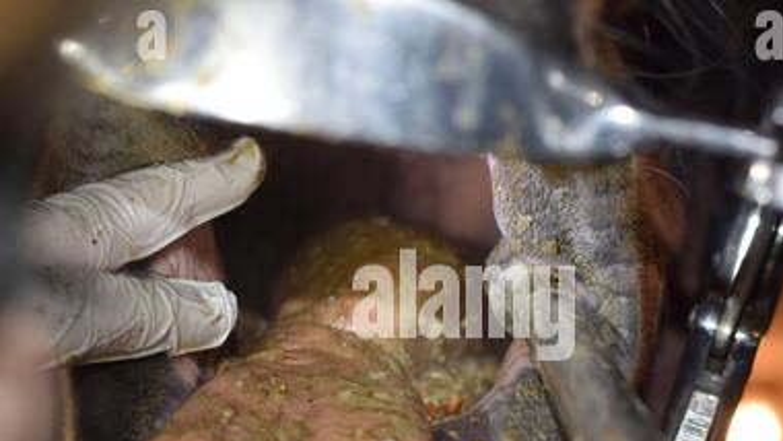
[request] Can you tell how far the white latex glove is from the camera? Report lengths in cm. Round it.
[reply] 50
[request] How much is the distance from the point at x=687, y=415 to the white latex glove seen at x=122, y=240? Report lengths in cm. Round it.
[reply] 19
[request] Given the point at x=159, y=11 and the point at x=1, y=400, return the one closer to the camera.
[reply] point at x=159, y=11
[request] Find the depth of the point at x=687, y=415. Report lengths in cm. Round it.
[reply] 50
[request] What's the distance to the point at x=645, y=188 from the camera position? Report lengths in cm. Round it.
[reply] 55
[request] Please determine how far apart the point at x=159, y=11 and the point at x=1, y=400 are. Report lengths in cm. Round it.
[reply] 14
